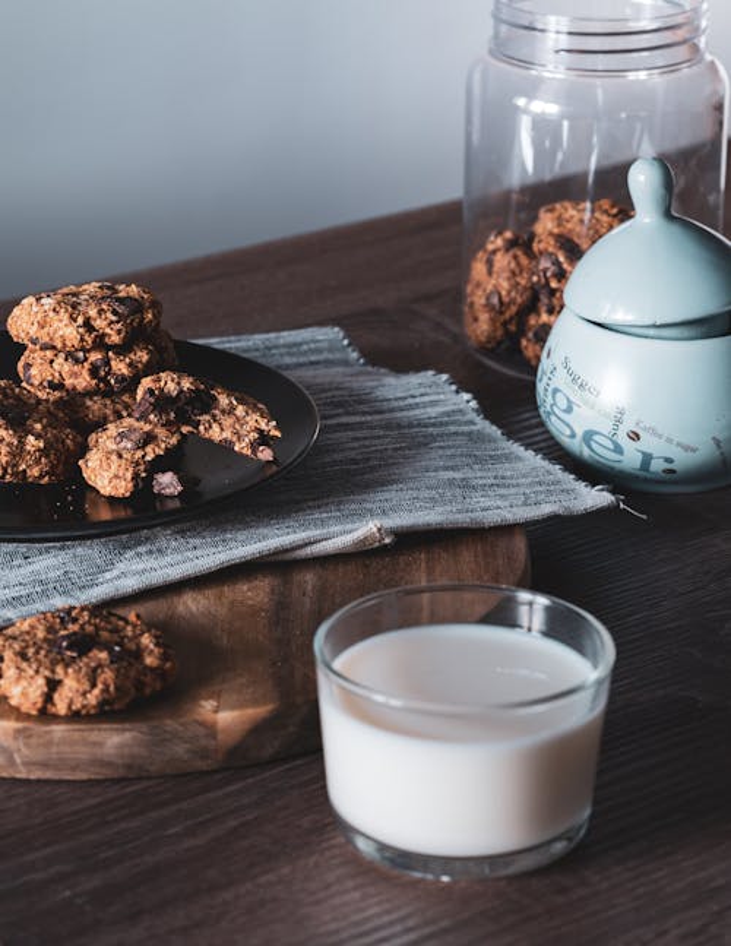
estimated depth of the glass rim near <453, 705> (cm) ... 64.3
less depth (the point at <396, 680> vs the chocolate chip cookie near <94, 367>) ... point at <396, 680>
nearest pick (the glass of milk, the point at <309, 499>) ... glass of milk
the point at <142, 673> depth estimate (cm) ... 73.5
range to the point at <625, 496> (cm) ... 92.1
Distance (the glass rim near <453, 705>, the point at <309, 499>) (cm) ... 26.5
3D dist the chocolate chip cookie near <94, 367> to the glass of milk near <461, 725> (cm) ... 30.4
